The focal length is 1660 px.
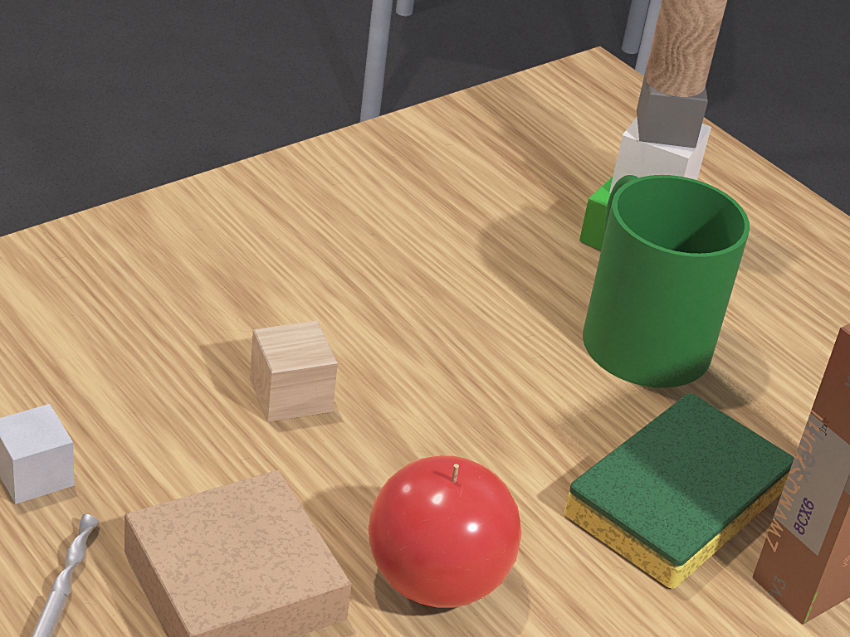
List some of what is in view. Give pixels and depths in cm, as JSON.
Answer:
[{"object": "box", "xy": [236, 563], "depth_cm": 80.4}, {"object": "sponge", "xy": [679, 488], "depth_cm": 88.5}]

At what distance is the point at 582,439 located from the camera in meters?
0.943

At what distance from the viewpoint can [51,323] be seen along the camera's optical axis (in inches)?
38.09

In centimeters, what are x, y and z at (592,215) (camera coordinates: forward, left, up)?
(107.4, -10.8, 6.7)

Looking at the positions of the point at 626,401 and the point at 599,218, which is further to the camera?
the point at 599,218

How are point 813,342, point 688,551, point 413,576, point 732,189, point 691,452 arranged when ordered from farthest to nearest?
point 732,189
point 813,342
point 691,452
point 688,551
point 413,576

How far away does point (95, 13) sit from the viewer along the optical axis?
2.645m

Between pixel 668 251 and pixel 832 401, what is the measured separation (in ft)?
0.556

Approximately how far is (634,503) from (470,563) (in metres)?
0.121

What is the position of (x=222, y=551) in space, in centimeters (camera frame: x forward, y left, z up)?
(80.9, 9.9, -11.3)

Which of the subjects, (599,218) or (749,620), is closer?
(749,620)

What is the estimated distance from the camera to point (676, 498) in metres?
0.879

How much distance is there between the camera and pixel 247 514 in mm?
830

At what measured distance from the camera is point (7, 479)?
0.857m

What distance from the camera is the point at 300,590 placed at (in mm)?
795

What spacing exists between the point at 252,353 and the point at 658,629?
27.2 centimetres

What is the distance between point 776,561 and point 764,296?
258 millimetres

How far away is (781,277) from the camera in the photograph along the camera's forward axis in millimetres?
1086
